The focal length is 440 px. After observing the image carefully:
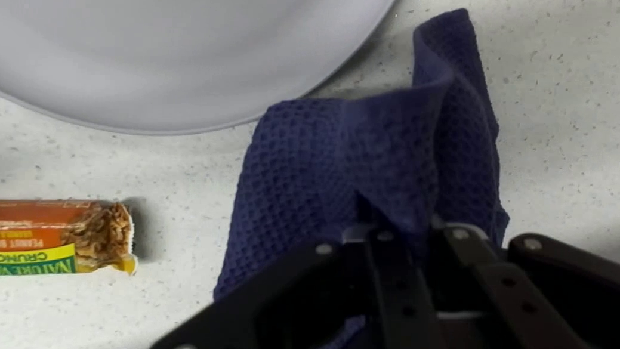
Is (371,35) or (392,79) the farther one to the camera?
(392,79)

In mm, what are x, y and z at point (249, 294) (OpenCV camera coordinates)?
(-14, 28, 103)

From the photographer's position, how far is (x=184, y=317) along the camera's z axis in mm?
333

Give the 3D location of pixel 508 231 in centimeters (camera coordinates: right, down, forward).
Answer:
(15.9, 4.6, 34.7)

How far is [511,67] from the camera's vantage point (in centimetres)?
27.3

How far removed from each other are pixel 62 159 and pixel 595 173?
14.60 inches

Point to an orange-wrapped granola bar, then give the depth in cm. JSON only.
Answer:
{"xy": [32, 237], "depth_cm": 24.1}

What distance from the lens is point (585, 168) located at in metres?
0.33

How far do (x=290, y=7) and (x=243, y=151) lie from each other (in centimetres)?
8.9

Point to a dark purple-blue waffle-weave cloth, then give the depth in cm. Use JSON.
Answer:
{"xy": [363, 158], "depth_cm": 12.9}

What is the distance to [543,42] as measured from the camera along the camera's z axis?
0.27m

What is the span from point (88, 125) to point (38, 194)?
0.223ft

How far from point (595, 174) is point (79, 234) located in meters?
0.36

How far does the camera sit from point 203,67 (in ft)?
0.78

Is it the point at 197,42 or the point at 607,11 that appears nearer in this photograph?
the point at 197,42

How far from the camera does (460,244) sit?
123 millimetres

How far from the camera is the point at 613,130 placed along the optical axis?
31.4 cm

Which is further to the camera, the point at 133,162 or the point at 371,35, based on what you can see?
the point at 133,162

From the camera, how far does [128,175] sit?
0.27 meters
